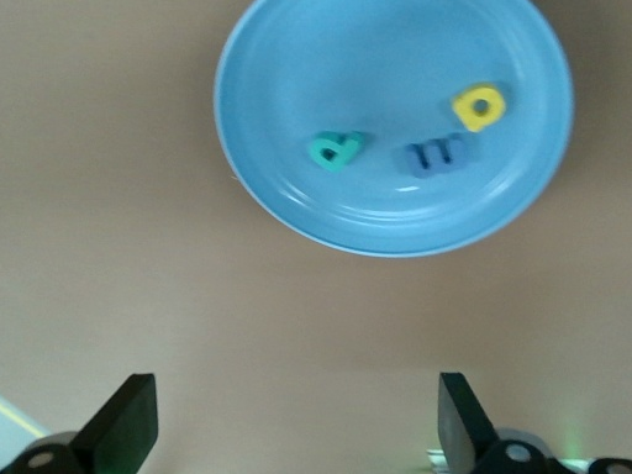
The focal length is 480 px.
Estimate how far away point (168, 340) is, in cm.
48.1
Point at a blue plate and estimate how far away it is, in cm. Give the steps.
Position in the image: (301, 25)
Edge pixels: (214, 101), (573, 101)
Size in pixels = 573 - 214 = 359 px
Actual size ≈ 19.2 cm
Distance = focal length * actual size / size in pixels = 480 * 19.2 / 359 = 25.7 cm
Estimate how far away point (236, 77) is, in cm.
26.9
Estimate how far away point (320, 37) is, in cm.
26.0
